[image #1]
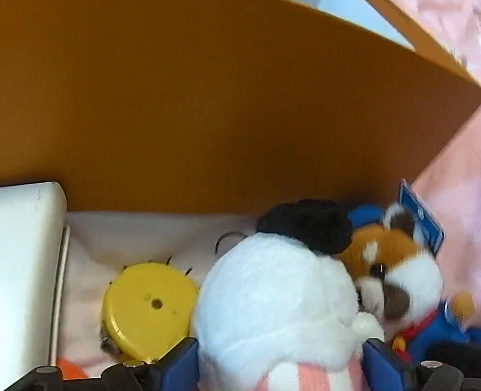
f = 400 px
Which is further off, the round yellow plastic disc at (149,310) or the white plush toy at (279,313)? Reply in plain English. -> Between the round yellow plastic disc at (149,310) and the white plush toy at (279,313), the object deeper in the scene is the round yellow plastic disc.
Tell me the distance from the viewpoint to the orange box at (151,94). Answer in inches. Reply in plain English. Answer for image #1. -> By my estimate, the orange box at (151,94) is 5.8 inches from the camera.
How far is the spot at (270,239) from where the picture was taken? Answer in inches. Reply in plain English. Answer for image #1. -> The spot at (270,239) is at a depth of 6.2 inches.
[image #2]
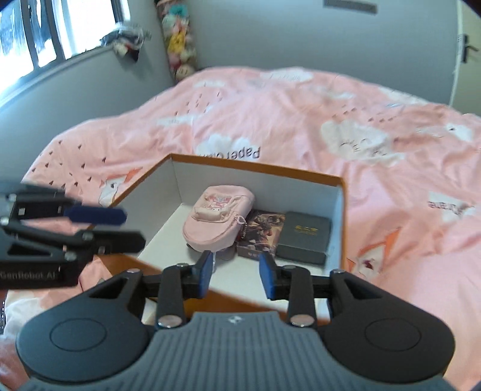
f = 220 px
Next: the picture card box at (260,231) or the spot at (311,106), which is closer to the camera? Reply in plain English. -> Weighing the picture card box at (260,231) against the spot at (311,106) for camera distance, the nearer is the picture card box at (260,231).
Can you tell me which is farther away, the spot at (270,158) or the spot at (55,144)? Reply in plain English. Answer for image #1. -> Given the spot at (270,158) and the spot at (55,144), the farther one from the lens is the spot at (270,158).
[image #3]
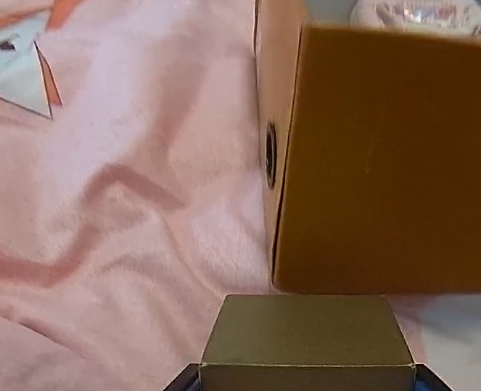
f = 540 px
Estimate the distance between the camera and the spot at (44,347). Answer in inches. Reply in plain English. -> Measured from the camera, the spot at (44,347) is 7.1 inches away.
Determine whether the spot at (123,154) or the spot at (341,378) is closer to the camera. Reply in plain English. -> Of the spot at (123,154) and the spot at (341,378), the one in front from the camera's view is the spot at (341,378).
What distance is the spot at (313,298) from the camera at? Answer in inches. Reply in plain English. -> In this image, the depth of the spot at (313,298) is roughly 6.5 inches.
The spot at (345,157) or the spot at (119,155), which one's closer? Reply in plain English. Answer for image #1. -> For the spot at (119,155) versus the spot at (345,157), closer to the camera is the spot at (119,155).
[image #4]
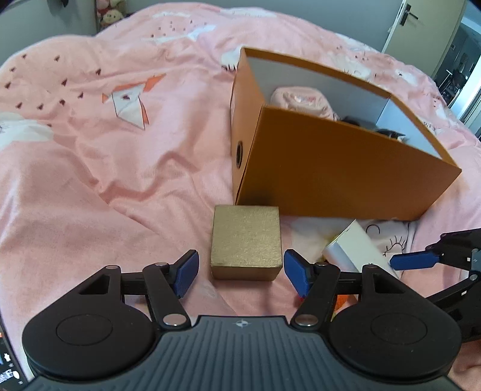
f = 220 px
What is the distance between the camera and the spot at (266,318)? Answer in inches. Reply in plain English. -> The scene depth at the spot at (266,318) is 2.4 inches.
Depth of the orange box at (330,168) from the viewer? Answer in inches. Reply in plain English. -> Seen from the camera, the orange box at (330,168) lies at a depth of 7.3 inches.
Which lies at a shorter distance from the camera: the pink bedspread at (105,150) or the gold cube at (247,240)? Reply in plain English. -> Depth-wise, of the pink bedspread at (105,150) and the gold cube at (247,240), the nearer is the gold cube.
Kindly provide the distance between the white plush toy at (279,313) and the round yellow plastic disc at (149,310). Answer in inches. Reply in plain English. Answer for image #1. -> The white plush toy at (279,313) and the round yellow plastic disc at (149,310) are 2.4 inches apart.
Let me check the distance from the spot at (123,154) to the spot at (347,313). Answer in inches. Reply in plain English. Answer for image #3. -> The real-world distance between the spot at (123,154) and the spot at (347,313) is approximately 6.1 inches.
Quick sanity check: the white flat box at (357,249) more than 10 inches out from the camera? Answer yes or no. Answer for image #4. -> No.
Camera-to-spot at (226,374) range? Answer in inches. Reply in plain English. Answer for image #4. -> Looking through the camera, the spot at (226,374) is about 1.6 inches away.
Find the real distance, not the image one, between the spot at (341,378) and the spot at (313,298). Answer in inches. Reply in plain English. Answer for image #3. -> Between the spot at (341,378) and the spot at (313,298), the distance is 1.6 inches.
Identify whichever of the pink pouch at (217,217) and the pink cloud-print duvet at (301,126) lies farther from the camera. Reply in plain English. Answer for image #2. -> When the pink pouch at (217,217) and the pink cloud-print duvet at (301,126) are compared by camera distance, the farther is the pink cloud-print duvet.
